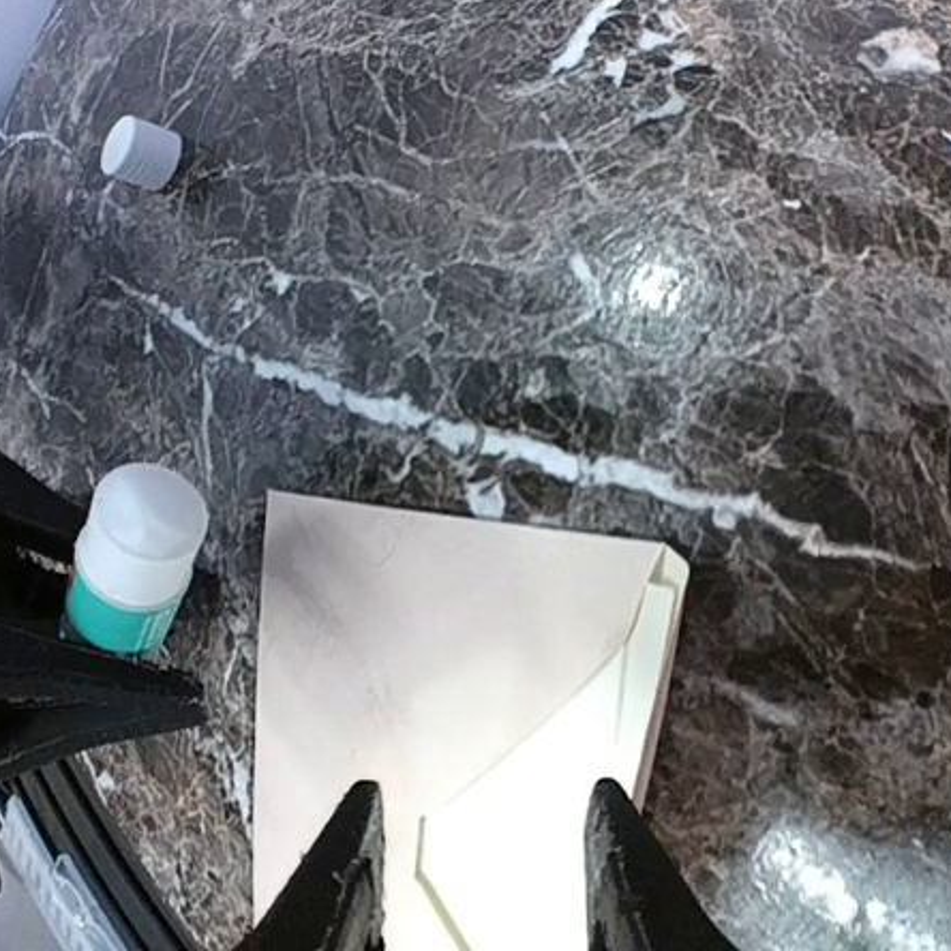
Operator: Using screen coordinates where y increases downward, is the dy needed to move a cursor from the small white cap at x=142, y=153 to the envelope negative or positive?
A) positive B) negative
Robot: A
Operator: To set a block down between the envelope and the small white cap at x=142, y=153 in the image, which side of the small white cap at x=142, y=153 should it go on, right or left?
A) left B) right
Robot: B
Operator: If a cloth were dragged sideways across the view toward the right, which would be the final one it met, the small white cap at x=142, y=153 or the envelope?
A) the envelope B) the small white cap
Robot: A
